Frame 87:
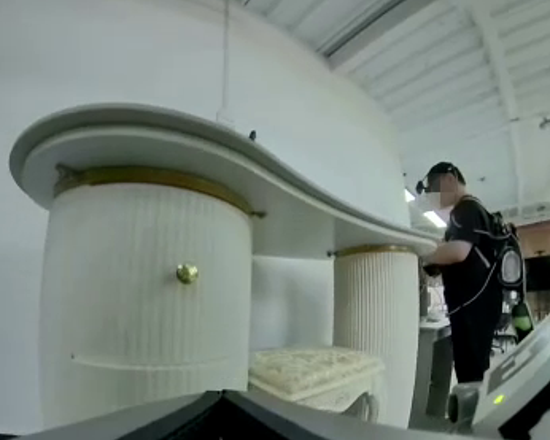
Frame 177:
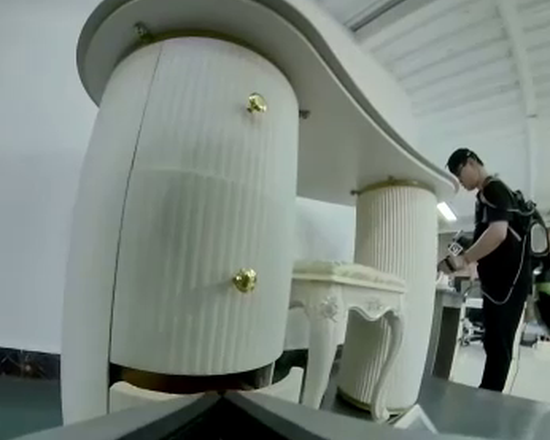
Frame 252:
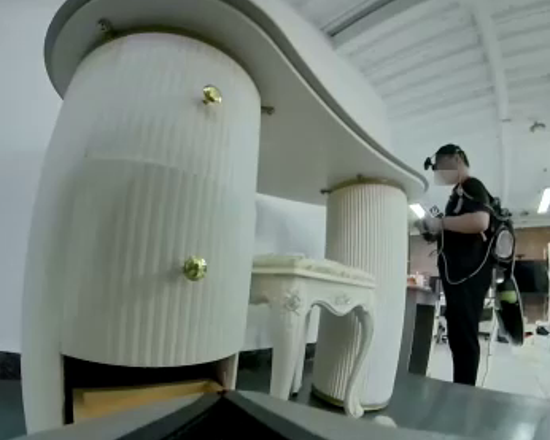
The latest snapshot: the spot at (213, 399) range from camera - 0.077 m
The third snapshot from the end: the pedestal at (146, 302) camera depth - 0.230 m
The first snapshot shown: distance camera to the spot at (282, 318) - 0.989 m
